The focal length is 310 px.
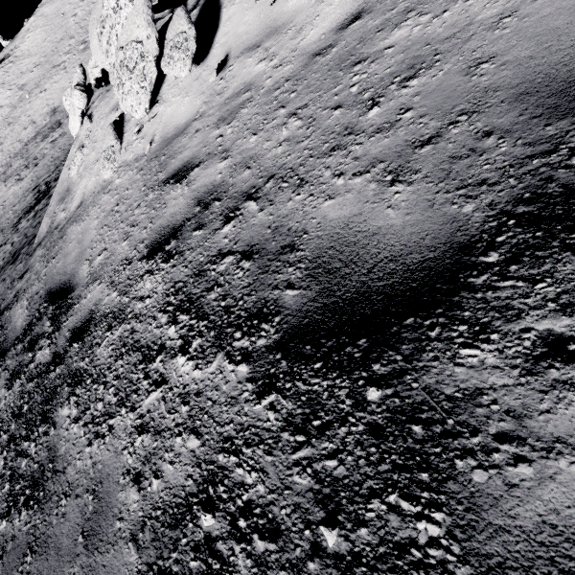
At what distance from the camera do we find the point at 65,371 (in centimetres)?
302

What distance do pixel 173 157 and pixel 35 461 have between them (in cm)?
340

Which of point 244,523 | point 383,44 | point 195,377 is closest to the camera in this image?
point 244,523

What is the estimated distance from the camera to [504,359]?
1037mm

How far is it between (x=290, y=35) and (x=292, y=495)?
4.24 meters

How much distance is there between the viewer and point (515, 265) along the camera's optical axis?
1.15m

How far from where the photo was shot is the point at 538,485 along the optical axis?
859 mm

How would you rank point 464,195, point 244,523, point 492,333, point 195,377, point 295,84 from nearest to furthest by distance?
1. point 492,333
2. point 244,523
3. point 464,195
4. point 195,377
5. point 295,84

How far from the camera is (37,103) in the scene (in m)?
45.0

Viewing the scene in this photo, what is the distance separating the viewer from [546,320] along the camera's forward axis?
3.35 feet

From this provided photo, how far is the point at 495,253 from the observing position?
1.21 metres

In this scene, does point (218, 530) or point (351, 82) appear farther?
point (351, 82)

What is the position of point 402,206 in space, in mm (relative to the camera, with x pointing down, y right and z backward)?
(-417, 595, -1571)

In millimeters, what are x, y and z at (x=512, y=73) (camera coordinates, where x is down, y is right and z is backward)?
(-1112, 1168, -1581)

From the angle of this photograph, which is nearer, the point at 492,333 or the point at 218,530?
the point at 492,333

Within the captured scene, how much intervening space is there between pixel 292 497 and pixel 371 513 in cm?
32

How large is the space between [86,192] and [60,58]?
59131mm

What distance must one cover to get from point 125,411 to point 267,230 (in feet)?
5.22

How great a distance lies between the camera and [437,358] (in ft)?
3.78

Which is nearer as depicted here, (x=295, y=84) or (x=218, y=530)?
(x=218, y=530)

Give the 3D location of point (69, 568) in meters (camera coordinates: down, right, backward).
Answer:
(1.61, -1.25, -1.76)

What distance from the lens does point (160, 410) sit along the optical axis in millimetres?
1906

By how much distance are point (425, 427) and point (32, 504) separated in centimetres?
290
